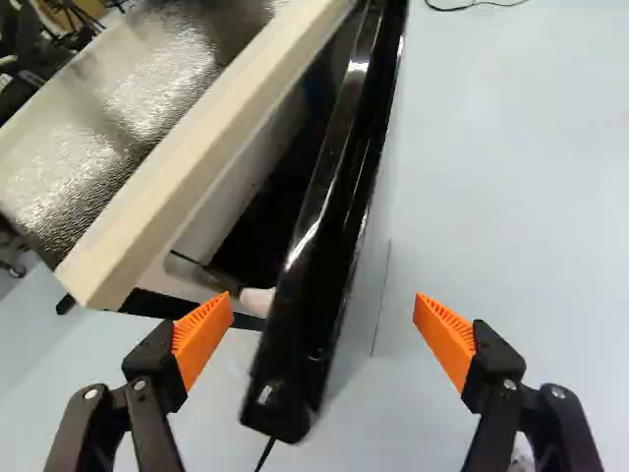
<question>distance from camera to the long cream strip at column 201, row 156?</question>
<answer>~16.8 centimetres</answer>
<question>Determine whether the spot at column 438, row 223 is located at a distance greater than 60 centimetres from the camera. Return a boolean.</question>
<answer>True</answer>
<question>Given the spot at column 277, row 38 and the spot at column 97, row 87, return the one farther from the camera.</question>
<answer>The spot at column 97, row 87</answer>
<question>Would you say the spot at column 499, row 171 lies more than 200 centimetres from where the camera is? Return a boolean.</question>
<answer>False</answer>
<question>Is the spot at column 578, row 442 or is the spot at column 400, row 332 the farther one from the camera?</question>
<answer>The spot at column 400, row 332</answer>
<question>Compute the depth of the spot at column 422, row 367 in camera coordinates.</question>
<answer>~76.9 centimetres</answer>
